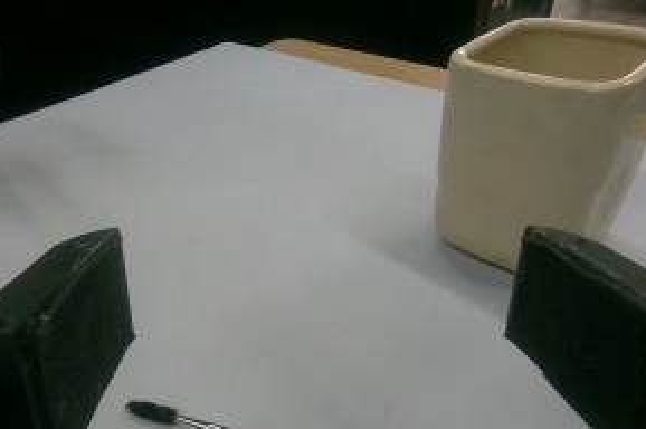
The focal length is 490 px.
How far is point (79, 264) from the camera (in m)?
0.08
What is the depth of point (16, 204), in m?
0.39
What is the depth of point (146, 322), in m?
0.27
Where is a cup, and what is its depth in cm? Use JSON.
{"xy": [557, 81], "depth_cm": 19.4}
